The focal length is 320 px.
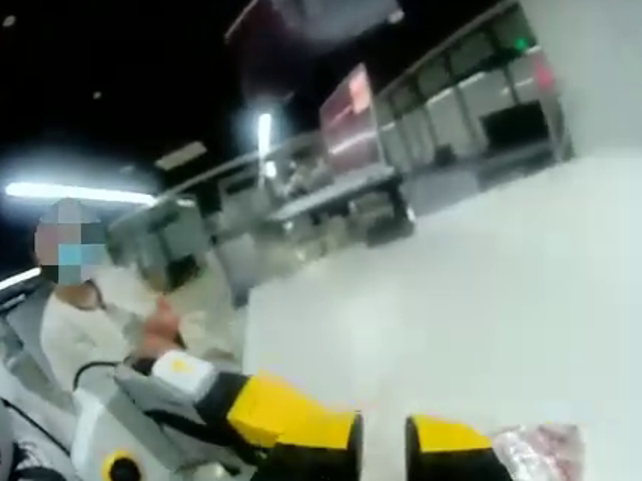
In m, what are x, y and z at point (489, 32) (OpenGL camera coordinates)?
(1.882, 2.629, -2.859)

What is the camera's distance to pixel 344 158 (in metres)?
0.851

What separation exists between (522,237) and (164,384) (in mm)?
433

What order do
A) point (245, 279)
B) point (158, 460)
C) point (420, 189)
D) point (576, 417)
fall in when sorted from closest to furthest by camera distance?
point (576, 417), point (158, 460), point (420, 189), point (245, 279)

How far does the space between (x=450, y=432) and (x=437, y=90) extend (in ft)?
15.957

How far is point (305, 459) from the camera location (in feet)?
0.244

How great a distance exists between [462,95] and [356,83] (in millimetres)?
3873

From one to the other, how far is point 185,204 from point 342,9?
15.678 feet

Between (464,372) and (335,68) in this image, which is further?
(335,68)

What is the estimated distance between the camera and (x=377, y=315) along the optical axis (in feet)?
1.091

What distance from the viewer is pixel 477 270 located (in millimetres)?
335

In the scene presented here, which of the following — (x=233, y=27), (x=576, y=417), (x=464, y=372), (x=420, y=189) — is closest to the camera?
(x=576, y=417)

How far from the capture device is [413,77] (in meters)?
4.366

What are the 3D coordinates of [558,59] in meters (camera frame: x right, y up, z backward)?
(1.999, 1.728, -1.907)

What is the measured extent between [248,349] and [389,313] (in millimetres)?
181

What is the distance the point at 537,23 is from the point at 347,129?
2.805 metres

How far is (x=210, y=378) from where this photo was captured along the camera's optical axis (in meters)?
0.117

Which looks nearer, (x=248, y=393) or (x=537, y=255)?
(x=248, y=393)

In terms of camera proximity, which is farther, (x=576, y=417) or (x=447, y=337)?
(x=447, y=337)

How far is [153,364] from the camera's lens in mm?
124

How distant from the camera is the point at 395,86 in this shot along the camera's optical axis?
4.802 m

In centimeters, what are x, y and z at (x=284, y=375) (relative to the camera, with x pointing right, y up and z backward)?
(-3.8, -12.7, -28.3)

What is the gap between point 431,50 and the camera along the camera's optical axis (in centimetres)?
371.8
